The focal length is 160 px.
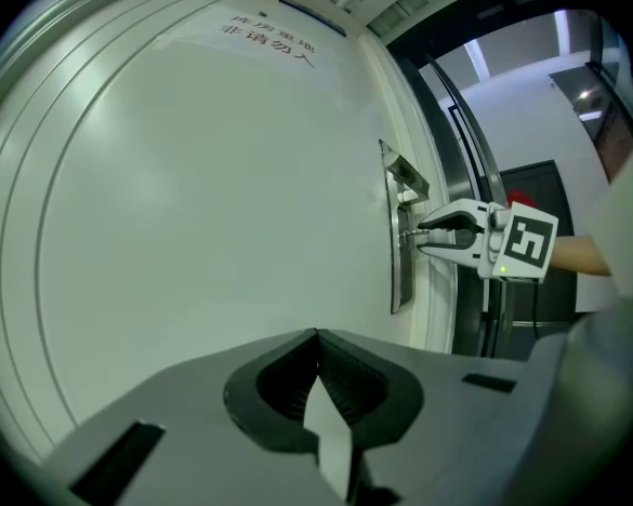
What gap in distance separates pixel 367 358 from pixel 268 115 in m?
0.25

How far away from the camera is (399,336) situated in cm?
26.6

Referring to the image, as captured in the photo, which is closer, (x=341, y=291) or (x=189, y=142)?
(x=189, y=142)

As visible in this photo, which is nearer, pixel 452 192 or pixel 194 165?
pixel 194 165

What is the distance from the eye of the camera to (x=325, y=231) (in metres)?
0.19

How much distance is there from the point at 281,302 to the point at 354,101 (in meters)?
0.39

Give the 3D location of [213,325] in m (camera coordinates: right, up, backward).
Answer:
(-0.086, -0.062, -0.119)

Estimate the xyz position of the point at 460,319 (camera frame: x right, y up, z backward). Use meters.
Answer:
(0.489, -0.233, -0.429)

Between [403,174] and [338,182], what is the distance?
87 mm

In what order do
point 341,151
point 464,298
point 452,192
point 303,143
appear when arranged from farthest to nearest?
point 452,192
point 464,298
point 341,151
point 303,143

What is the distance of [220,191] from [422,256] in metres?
0.35

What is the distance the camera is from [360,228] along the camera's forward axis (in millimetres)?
222

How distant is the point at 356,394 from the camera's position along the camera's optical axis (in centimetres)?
6.6

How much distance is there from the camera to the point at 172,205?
106mm

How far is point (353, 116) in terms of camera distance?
0.24 m

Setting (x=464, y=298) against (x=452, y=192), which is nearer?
(x=464, y=298)

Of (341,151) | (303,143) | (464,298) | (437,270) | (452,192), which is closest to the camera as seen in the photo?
(303,143)

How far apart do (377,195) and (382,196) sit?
0.054 feet

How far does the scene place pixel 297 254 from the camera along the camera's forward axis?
16.6 cm

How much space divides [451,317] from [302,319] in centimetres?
37.5

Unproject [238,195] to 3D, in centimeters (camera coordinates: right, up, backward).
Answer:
(-7.2, 5.3, -13.7)

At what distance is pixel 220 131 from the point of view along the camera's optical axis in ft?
0.41

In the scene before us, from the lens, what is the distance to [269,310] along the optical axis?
0.15 m
